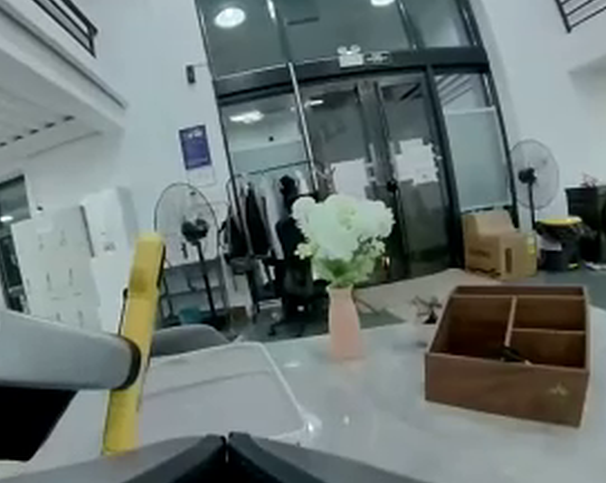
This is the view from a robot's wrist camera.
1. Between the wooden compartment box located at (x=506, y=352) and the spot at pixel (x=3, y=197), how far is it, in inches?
approx. 199.5 in
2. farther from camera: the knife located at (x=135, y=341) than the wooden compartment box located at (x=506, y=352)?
nope
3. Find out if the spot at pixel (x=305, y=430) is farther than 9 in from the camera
yep
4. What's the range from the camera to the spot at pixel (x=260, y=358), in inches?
approx. 18.0 in
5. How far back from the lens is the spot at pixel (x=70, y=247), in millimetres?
approx. 2894 mm
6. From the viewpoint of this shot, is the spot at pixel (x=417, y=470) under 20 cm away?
nope
